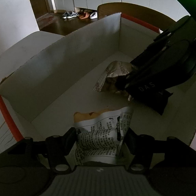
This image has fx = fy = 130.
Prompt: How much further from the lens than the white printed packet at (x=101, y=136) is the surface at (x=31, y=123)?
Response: The extra depth of the surface at (x=31, y=123) over the white printed packet at (x=101, y=136) is 9.6 cm.

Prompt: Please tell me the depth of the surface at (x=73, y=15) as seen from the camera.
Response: Along the camera's viewing axis, the surface at (x=73, y=15) is 204.1 cm out.

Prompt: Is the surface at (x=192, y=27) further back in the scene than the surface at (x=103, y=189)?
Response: Yes

